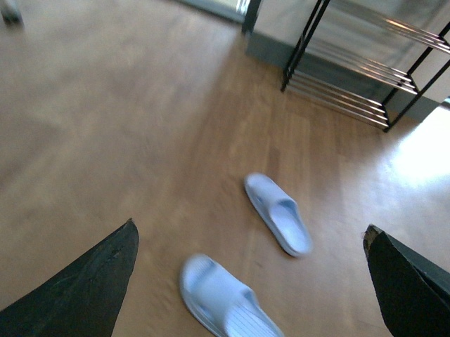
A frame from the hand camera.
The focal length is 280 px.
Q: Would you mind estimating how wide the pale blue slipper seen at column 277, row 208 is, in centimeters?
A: 9.4 cm.
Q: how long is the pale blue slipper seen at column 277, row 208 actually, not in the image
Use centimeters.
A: 25.6 cm.
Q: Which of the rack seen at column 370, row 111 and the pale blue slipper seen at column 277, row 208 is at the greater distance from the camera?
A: The rack.
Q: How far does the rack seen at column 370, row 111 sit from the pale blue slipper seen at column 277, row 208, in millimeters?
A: 815 mm.
